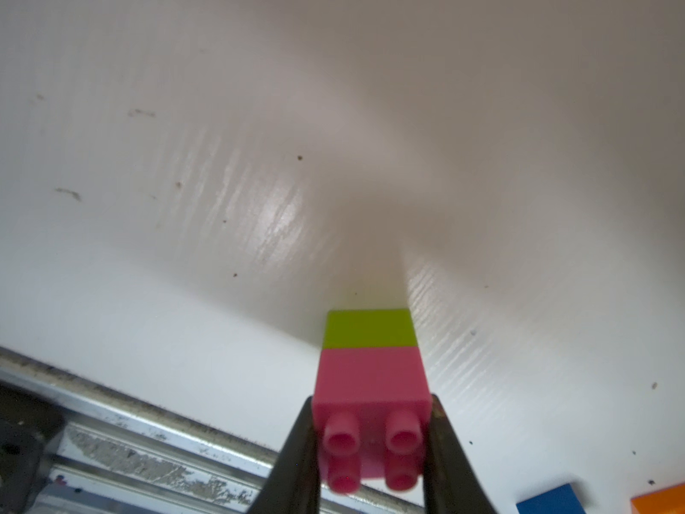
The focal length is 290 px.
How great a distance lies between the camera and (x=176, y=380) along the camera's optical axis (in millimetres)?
125

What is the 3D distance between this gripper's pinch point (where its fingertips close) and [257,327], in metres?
0.05

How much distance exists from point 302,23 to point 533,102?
0.07 m

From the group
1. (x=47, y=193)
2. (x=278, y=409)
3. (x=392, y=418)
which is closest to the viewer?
(x=392, y=418)

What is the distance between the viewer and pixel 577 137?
87 millimetres

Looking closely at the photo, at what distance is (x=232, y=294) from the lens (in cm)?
10.9

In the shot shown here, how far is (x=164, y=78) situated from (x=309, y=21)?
4.2 cm

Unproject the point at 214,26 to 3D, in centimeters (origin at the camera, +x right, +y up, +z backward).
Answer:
(-3.3, 5.6, -7.8)

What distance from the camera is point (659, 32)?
7.6 cm

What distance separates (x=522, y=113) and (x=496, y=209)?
2.9cm

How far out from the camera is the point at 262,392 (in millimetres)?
128

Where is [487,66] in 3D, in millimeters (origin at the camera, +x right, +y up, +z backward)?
(42, 52, -80)

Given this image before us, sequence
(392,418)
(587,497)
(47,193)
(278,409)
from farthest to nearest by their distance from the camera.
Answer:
(587,497) > (278,409) > (47,193) > (392,418)

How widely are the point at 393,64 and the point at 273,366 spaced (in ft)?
0.36

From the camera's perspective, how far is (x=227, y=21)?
0.08 m

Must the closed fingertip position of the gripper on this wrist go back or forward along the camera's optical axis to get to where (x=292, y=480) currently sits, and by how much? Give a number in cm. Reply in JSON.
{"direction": "back", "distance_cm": 2.8}

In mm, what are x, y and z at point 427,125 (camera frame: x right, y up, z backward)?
(26, 38, -86)

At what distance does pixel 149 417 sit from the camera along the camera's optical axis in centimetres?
13.1

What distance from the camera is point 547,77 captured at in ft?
0.27

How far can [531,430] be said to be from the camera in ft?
0.46

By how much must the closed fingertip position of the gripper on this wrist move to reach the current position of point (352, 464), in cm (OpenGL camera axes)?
(-0.6, -0.2, 1.8)

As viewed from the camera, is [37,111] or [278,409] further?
[278,409]

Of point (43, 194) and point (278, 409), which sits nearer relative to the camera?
point (43, 194)

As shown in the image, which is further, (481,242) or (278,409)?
(278,409)

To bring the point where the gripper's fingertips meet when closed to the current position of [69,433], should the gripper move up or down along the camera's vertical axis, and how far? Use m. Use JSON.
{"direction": "down", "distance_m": 0.021}

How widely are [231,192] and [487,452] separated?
6.53 inches

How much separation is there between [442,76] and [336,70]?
0.101 feet
